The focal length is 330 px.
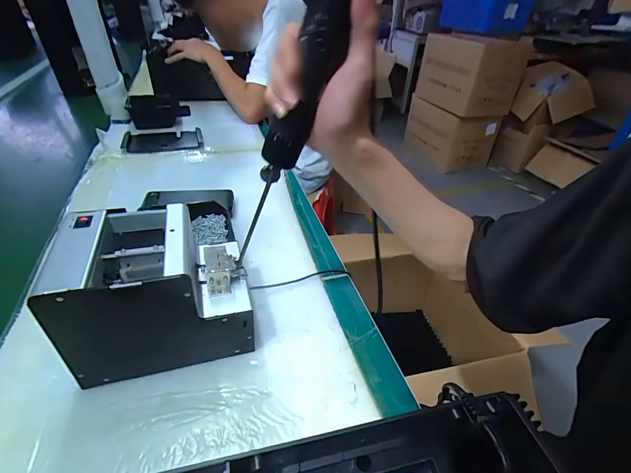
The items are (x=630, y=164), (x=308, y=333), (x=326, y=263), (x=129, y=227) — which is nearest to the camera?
(x=630, y=164)

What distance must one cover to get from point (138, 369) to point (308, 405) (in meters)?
0.187

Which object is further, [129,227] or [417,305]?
[417,305]

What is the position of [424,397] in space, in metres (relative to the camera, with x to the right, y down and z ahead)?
(0.228, 0.337, 0.696)

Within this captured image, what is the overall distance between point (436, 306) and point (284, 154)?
3.694 ft

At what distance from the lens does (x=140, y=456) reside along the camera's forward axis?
30.2cm

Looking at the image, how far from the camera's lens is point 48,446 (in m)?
0.302

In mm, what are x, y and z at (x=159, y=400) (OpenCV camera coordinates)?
(-162, 170, 343)

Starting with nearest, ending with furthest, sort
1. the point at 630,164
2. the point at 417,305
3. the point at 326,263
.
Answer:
the point at 630,164, the point at 326,263, the point at 417,305

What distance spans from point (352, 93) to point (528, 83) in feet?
8.037

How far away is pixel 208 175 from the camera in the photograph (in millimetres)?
778

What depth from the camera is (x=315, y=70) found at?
0.252 metres

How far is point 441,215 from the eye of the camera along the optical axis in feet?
1.186

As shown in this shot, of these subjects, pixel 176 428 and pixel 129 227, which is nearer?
pixel 176 428

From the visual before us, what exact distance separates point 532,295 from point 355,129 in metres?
0.211

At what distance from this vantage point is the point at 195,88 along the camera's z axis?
44.19 inches

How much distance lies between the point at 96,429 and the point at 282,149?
31.8cm

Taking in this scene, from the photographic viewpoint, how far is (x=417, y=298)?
1.247 metres

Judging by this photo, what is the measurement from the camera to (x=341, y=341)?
0.419 metres

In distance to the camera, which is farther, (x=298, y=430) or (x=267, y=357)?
(x=267, y=357)

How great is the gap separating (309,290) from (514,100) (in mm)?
2246

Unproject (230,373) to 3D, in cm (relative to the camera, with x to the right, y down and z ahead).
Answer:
(-9.6, 15.4, 37.5)

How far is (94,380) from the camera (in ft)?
1.127
